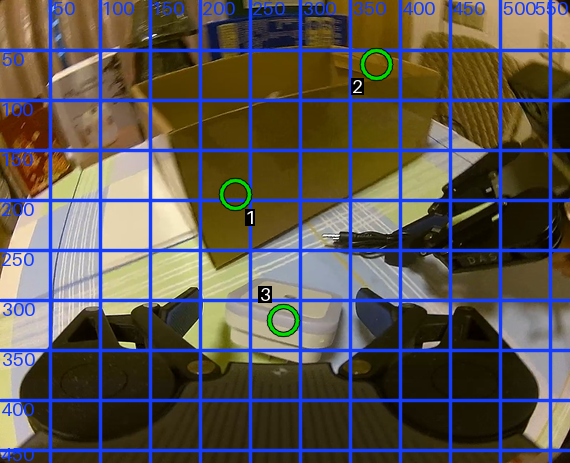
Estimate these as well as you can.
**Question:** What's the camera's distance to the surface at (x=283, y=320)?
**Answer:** roughly 11.0 cm

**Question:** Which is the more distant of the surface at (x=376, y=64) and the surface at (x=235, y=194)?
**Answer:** the surface at (x=376, y=64)

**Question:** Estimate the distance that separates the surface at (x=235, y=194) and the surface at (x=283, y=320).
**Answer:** roughly 9.6 cm

